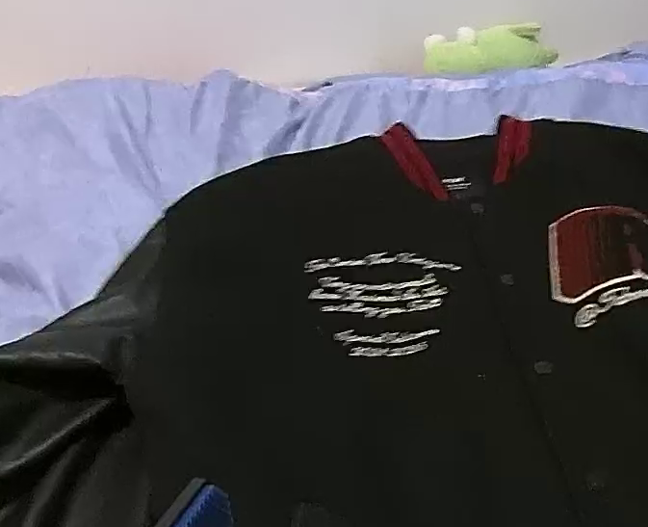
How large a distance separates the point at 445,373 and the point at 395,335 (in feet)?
0.194

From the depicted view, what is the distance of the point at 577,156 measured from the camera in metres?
0.578

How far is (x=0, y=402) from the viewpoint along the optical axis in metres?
0.384

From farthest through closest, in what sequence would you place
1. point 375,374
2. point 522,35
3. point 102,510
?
point 522,35 → point 375,374 → point 102,510

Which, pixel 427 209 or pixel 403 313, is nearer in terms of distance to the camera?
pixel 403 313

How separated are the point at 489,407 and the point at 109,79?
640mm

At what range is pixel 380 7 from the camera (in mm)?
1008

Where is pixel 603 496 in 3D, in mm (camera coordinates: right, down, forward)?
(176, 150, 330)

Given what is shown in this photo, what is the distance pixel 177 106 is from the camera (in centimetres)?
72.6

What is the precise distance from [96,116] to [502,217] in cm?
50.3

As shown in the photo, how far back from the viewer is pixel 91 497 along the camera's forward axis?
389 mm

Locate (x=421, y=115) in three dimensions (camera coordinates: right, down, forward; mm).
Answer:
(118, -191, 741)

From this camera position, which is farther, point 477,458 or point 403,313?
point 403,313

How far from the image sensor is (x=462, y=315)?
49.8 centimetres

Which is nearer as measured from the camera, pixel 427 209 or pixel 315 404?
pixel 315 404

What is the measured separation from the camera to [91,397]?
0.413m

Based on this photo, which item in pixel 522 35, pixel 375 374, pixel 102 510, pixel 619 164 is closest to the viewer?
pixel 102 510

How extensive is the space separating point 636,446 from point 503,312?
0.565 ft

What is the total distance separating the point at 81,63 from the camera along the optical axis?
1040mm

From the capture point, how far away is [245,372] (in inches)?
16.93

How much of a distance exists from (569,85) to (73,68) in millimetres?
890

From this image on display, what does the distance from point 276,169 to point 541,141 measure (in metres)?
0.282

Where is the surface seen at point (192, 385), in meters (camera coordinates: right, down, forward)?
(-0.095, 0.082, 0.405)
